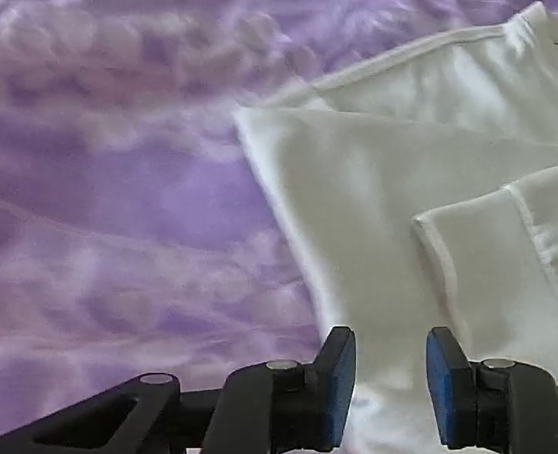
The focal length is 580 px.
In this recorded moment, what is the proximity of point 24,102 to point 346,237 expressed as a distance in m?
0.20

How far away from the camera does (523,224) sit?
26.2 cm

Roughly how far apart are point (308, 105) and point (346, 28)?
7.6cm

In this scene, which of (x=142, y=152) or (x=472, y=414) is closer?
(x=472, y=414)

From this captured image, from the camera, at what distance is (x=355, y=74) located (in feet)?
1.02

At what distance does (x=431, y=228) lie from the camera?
25.5 cm

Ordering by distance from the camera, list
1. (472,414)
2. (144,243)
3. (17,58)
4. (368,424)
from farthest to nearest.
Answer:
(17,58), (144,243), (368,424), (472,414)

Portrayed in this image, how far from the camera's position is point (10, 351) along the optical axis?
0.740 feet

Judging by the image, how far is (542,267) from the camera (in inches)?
9.87

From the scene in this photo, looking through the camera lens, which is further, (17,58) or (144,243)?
(17,58)

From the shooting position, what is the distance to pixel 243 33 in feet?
1.10

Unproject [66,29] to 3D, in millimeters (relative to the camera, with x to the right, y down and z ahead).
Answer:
(-133, -115, 314)

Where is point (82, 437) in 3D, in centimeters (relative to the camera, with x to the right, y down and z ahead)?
(-3.2, 3.3, 8.2)

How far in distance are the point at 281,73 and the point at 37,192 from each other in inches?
5.94

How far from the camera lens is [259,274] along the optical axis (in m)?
0.25

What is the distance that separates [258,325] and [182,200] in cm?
7.5

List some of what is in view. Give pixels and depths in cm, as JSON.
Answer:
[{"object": "purple bed", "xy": [81, 75], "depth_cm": 30.7}]

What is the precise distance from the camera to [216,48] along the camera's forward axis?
327mm
